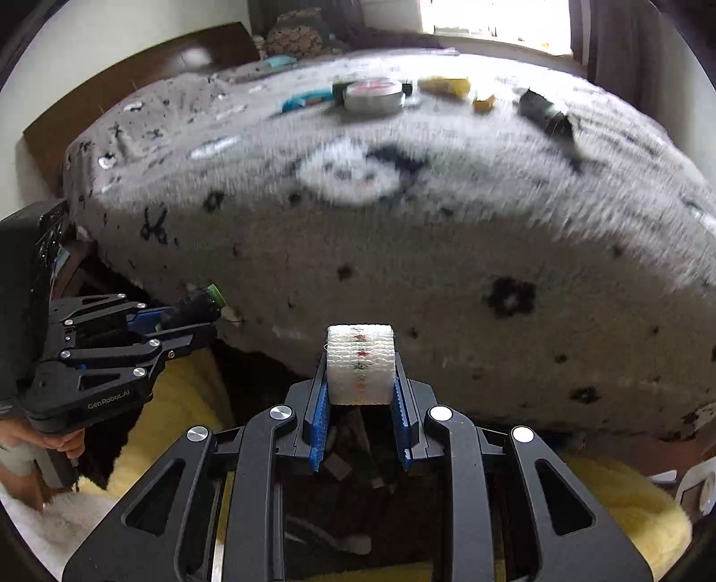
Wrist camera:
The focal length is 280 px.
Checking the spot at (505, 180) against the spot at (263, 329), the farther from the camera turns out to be the spot at (263, 329).
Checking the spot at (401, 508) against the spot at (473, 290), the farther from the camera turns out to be the spot at (401, 508).
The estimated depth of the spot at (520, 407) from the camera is 7.6 inches.
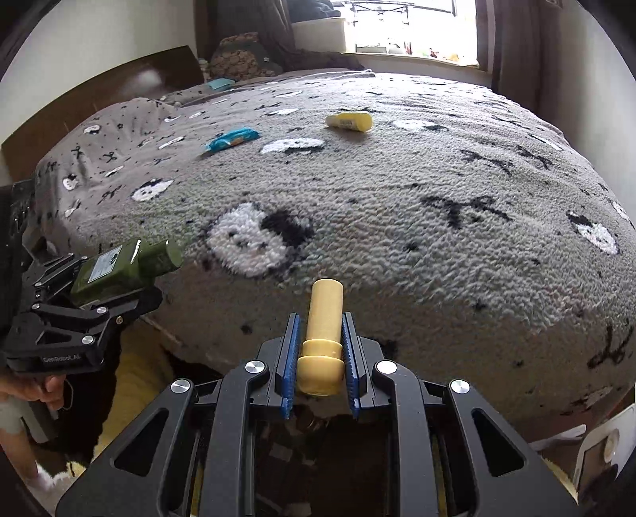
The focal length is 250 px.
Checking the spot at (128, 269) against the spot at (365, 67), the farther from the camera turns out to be the spot at (365, 67).
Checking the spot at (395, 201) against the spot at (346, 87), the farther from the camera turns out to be the spot at (346, 87).
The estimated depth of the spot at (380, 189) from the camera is 8.3 inches.
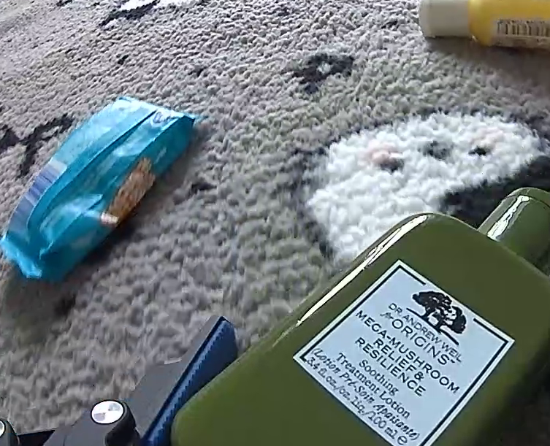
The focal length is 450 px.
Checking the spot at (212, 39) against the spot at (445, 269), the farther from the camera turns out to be the spot at (212, 39).
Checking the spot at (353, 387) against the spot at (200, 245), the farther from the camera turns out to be the spot at (200, 245).
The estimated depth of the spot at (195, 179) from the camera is 6.7 inches.
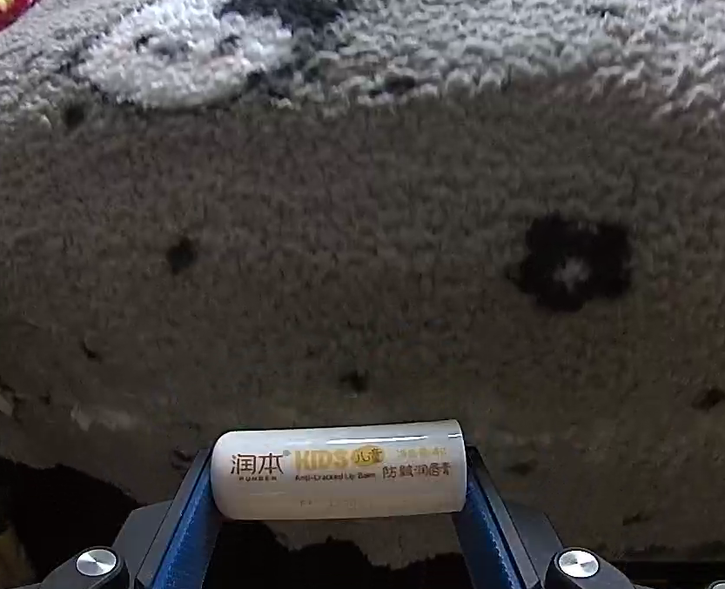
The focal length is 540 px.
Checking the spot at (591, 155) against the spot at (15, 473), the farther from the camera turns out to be the spot at (15, 473).
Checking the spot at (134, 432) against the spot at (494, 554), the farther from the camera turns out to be the spot at (134, 432).
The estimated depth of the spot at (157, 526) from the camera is 3.4 inches.
